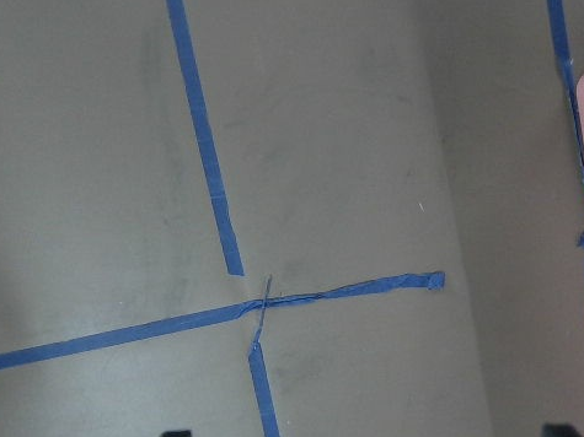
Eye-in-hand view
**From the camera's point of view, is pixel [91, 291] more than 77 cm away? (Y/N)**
N

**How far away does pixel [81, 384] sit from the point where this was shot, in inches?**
14.9 in

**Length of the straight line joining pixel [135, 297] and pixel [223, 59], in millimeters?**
162 mm

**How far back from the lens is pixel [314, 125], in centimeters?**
36.5 cm

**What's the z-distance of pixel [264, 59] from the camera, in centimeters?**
36.0 cm

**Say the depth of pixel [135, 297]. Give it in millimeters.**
374 mm

